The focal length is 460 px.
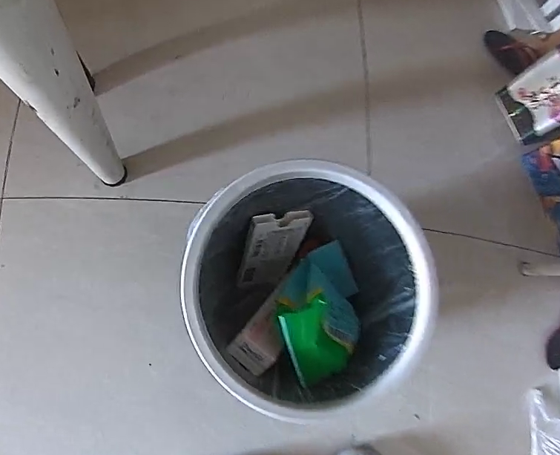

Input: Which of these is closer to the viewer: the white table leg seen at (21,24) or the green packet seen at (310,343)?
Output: The white table leg
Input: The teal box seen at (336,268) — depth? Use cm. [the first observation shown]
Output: ~59.0 cm
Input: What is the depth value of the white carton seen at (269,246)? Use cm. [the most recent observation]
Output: ~56.6 cm
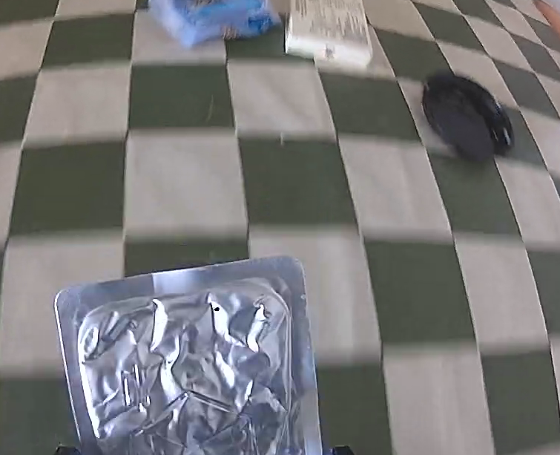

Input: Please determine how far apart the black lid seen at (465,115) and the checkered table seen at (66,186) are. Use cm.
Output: ~33.0 cm
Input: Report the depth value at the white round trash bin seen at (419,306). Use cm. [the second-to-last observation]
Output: ~44.9 cm
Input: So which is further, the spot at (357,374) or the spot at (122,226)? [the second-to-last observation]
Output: The spot at (122,226)
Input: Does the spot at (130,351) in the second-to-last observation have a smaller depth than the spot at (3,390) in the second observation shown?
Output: No
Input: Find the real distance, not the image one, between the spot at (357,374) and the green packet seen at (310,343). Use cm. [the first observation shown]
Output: ~7.0 cm
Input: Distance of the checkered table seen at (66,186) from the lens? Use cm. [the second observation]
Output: ~27.6 cm
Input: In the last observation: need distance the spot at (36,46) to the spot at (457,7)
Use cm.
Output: ~48.9 cm
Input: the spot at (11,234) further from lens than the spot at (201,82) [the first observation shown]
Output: No
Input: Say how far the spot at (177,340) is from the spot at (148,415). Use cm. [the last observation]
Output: ~1.9 cm
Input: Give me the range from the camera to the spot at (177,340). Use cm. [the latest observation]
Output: ~9.7 cm
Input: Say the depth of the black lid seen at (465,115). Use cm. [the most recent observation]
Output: ~37.9 cm
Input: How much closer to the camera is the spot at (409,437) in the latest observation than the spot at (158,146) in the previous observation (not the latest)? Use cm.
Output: 46.4 cm
